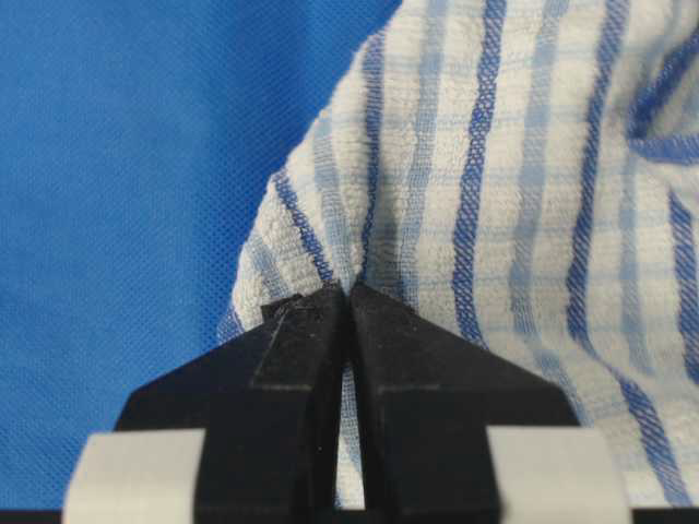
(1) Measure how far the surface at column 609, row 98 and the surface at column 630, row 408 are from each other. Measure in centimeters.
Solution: It's about 7.3 centimeters.
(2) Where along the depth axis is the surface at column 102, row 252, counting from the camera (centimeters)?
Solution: I'd say 18.4 centimeters.
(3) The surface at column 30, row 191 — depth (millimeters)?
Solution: Close to 187 millimeters.
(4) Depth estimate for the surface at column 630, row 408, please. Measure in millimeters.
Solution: It's 164 millimeters away.
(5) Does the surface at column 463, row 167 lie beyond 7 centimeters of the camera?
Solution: Yep.
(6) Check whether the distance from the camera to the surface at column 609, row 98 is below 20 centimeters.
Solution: Yep.
